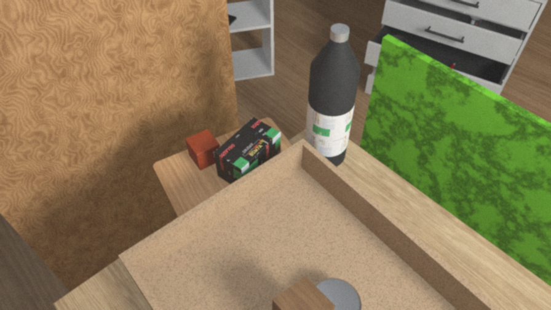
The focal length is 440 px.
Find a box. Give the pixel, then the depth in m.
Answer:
(246, 150), 0.859 m

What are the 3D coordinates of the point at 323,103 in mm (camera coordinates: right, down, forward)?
(85, -91, 791)

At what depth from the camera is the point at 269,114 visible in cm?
204.6

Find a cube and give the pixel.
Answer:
[202, 149]

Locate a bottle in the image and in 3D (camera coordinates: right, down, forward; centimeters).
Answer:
(332, 96), at (9.9, -10.2, 77.2)

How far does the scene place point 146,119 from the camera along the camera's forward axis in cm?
112.6

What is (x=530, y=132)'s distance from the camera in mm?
871

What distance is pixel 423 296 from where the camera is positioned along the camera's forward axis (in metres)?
0.746

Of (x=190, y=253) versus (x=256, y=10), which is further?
(x=256, y=10)

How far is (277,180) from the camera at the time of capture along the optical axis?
893 mm

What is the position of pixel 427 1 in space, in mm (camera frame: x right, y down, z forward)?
(604, -611, 1769)

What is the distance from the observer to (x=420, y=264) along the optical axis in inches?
29.53

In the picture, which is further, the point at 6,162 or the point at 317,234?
the point at 6,162

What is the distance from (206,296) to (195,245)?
9.9 cm

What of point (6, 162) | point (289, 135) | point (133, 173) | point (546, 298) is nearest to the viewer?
point (546, 298)

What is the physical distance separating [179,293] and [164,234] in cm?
10.3

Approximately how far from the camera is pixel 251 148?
33.95 inches

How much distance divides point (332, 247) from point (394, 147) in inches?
19.40

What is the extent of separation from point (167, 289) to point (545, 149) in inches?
29.80

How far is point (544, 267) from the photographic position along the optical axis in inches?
40.45
